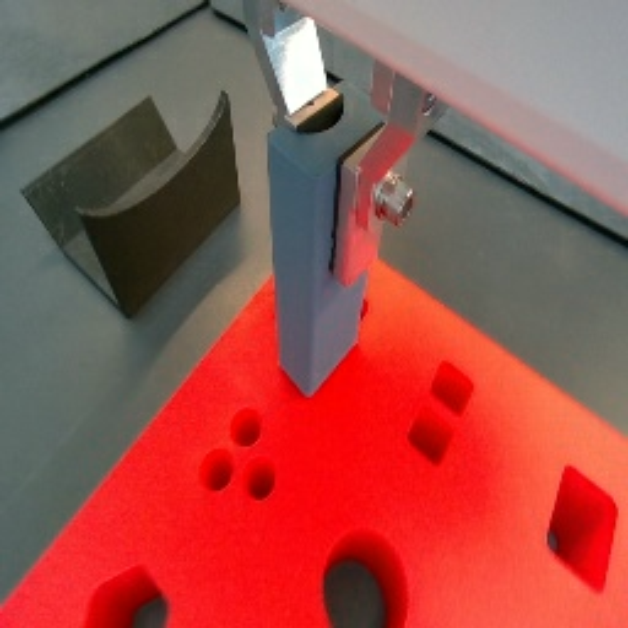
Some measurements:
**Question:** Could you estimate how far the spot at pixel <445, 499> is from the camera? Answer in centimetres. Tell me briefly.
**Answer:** The spot at pixel <445, 499> sits about 17.3 centimetres away.

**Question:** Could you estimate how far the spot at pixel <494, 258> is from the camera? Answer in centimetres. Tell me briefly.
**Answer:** The spot at pixel <494, 258> sits about 30.6 centimetres away.

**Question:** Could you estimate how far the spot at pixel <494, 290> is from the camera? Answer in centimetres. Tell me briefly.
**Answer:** The spot at pixel <494, 290> sits about 29.2 centimetres away.

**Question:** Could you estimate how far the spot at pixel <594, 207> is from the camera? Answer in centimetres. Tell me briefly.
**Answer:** The spot at pixel <594, 207> sits about 32.1 centimetres away.

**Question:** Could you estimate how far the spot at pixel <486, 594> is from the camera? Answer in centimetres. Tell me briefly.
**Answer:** The spot at pixel <486, 594> sits about 15.6 centimetres away.

